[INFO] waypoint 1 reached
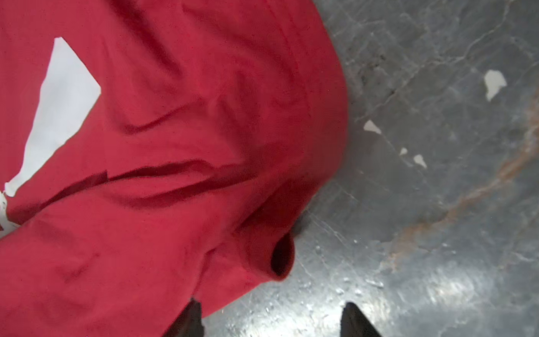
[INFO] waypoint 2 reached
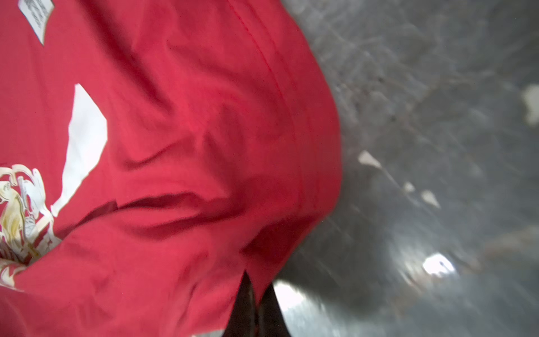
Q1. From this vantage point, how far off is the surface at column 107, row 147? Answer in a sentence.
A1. Measured from the camera, the surface at column 107, row 147 is 12.2 cm away.

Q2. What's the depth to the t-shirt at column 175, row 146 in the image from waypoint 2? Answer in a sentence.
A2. The depth at the t-shirt at column 175, row 146 in the image from waypoint 2 is 10.1 cm.

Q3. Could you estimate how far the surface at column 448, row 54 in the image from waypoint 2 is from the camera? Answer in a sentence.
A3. Looking through the camera, the surface at column 448, row 54 in the image from waypoint 2 is about 6.2 cm away.

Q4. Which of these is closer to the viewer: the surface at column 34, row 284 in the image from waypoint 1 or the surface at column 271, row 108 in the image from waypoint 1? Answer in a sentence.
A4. Depth-wise, of the surface at column 34, row 284 in the image from waypoint 1 and the surface at column 271, row 108 in the image from waypoint 1, the nearer is the surface at column 271, row 108 in the image from waypoint 1.

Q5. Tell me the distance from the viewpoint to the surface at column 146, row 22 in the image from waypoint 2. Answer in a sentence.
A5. The depth of the surface at column 146, row 22 in the image from waypoint 2 is 9.8 cm.

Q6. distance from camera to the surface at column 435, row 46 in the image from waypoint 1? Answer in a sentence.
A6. From the lens, the surface at column 435, row 46 in the image from waypoint 1 is about 10.4 cm away.

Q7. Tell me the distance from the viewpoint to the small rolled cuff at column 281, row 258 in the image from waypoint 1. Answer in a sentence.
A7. The picture puts the small rolled cuff at column 281, row 258 in the image from waypoint 1 at a depth of 13.0 cm.

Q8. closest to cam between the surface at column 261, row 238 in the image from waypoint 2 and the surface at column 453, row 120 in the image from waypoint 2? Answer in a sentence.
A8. Depth-wise, of the surface at column 261, row 238 in the image from waypoint 2 and the surface at column 453, row 120 in the image from waypoint 2, the nearer is the surface at column 453, row 120 in the image from waypoint 2.

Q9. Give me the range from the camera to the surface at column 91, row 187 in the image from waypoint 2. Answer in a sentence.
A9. The distance between the lens and the surface at column 91, row 187 in the image from waypoint 2 is 14.8 cm.

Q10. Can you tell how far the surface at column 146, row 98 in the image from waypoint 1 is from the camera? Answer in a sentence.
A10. The surface at column 146, row 98 in the image from waypoint 1 lies at roughly 14.6 cm from the camera.

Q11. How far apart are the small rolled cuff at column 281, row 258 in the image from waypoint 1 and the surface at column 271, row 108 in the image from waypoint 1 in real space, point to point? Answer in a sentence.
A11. The distance from the small rolled cuff at column 281, row 258 in the image from waypoint 1 to the surface at column 271, row 108 in the image from waypoint 1 is 7.1 cm.

